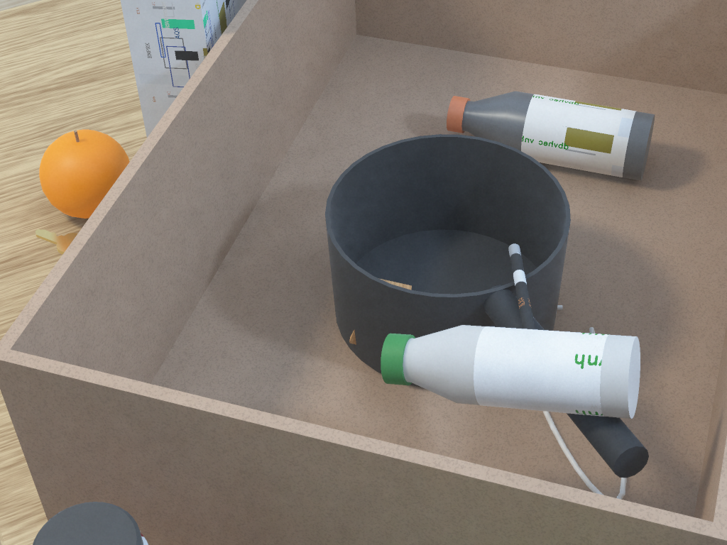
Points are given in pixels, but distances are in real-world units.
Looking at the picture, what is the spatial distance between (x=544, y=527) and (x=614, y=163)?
0.45 m

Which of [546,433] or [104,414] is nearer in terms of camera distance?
[104,414]

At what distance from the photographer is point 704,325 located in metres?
0.91

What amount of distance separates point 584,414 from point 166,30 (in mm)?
421

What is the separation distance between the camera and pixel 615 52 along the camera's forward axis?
111.7 centimetres

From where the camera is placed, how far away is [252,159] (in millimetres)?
992

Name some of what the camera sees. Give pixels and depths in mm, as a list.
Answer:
- pen (521, 287): 792 mm

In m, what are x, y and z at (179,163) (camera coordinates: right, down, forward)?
(-0.127, -0.075, 0.858)

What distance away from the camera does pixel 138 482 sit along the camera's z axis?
0.72 metres

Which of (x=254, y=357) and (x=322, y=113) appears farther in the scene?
(x=322, y=113)

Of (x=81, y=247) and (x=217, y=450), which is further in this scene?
(x=81, y=247)

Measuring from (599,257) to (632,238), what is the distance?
0.118 ft

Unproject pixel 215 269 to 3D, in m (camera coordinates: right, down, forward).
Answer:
(-0.115, -0.002, 0.963)

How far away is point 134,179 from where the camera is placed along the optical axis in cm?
79.4

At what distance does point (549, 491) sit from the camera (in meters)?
0.61

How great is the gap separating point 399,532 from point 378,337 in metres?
0.21

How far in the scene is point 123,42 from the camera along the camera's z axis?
3.949 ft

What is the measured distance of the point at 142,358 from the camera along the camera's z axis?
2.833 feet
